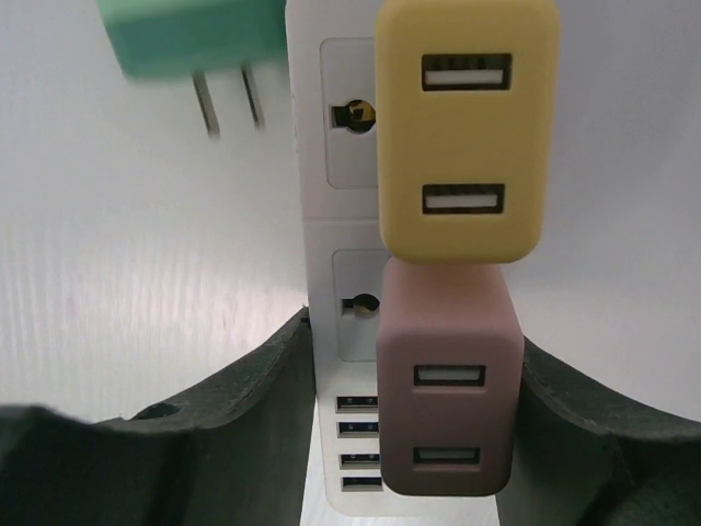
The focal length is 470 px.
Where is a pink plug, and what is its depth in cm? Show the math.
Pixel: (448, 336)
Opposite edges: (377, 374), (519, 385)
Span in pixels = √((519 - 377)² + (385 - 374)²) = 142 px
Actual span ≈ 2.7 cm
Depth = focal length × actual span / span in pixels = 470 × 2.7 / 142 = 8.9 cm
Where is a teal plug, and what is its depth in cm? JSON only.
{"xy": [177, 37], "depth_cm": 10.8}
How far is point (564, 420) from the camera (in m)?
0.072
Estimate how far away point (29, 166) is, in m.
0.143
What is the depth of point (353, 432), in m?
0.137
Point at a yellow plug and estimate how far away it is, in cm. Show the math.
Pixel: (468, 52)
Opposite edges: (379, 131), (550, 131)
Span in pixels = 550 - 379 = 171 px
Actual span ≈ 2.7 cm
Depth = focal length × actual span / span in pixels = 470 × 2.7 / 171 = 7.4 cm
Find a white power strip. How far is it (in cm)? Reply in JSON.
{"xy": [329, 26], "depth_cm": 9.1}
